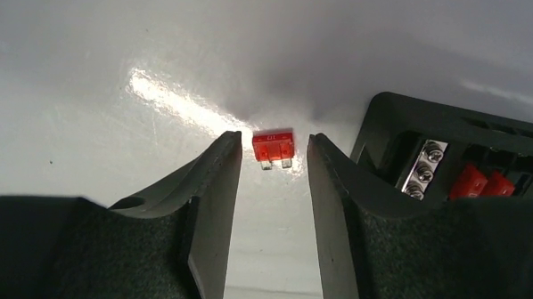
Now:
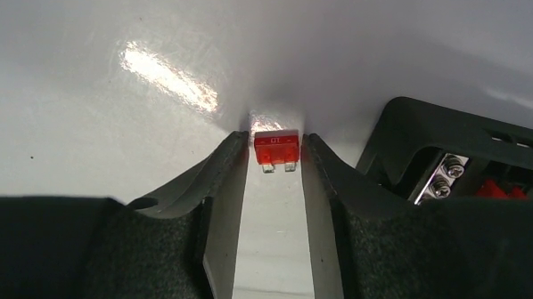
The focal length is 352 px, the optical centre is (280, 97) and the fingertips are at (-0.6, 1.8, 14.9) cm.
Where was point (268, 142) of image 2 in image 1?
[265, 140]
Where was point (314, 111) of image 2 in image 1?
[306, 109]
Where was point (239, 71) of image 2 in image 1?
[236, 75]
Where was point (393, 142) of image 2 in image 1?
[378, 132]
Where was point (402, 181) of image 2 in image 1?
[389, 169]
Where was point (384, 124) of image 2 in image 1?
[370, 117]
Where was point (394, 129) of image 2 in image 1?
[378, 120]
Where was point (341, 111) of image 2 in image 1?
[331, 107]
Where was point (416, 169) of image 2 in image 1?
[401, 157]
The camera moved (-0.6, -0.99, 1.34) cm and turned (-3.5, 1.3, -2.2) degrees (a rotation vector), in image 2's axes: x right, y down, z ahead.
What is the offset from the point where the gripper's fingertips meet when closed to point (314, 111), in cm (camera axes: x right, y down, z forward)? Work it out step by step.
Same point in image 1: (306, 109)
Lens distortion: small
Without the rotation = (306, 109) rotated by (3.5, -1.3, 2.2) degrees = (298, 88)
Shift in y = 88 − 111 = -23 px
Pixels from centre = 88 − 97 = -9 px
Depth = (focal length × move down − pixels from centre × move ahead) ÷ shift = (352 × (-0.99) − (-9) × 1.34) ÷ (-23) = (-348.48 − (-12.06)) ÷ (-23) = -336.42 ÷ (-23) = 14.6 cm
Right of the camera = (x − centre x) × depth ÷ focal length = (314 − 280) × 14.6 ÷ 352 = 1.4 cm
Down from the camera = (y − centre y) × depth ÷ focal length = (111 − 97) × 14.6 ÷ 352 = 0.6 cm
Offset = (right, down, depth) − fingertips = (1.4, 0.6, 14.6) − (-0.6, 1.8, 14.9) = (2.0, -1.2, -0.3) cm
Would closing now pinch that exact spot? maybe
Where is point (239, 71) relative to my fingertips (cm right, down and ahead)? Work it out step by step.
Same point in image 1: (236, 75)
Lens distortion: small
Without the rotation = (236, 75) rotated by (3.5, -1.3, 2.2) degrees = (229, 51)
Shift in y = 51 − 71 = -20 px
Pixels from centre = 51 − 97 = -46 px
Depth = (focal length × move down − pixels from centre × move ahead) ÷ shift = (352 × (-0.99) − (-46) × 1.34) ÷ (-20) = (-348.48 − (-61.64)) ÷ (-20) = -286.84 ÷ (-20) = 14.3 cm
Right of the camera = (x − centre x) × depth ÷ focal length = (239 − 280) × 14.3 ÷ 352 = -1.7 cm
Down from the camera = (y − centre y) × depth ÷ focal length = (71 − 97) × 14.3 ÷ 352 = -1.1 cm
Offset = (right, down, depth) − fingertips = (-1.7, -1.1, 14.3) − (-0.6, 1.8, 14.9) = (-1.1, -2.9, -0.6) cm
Would closing now pinch that exact spot? no
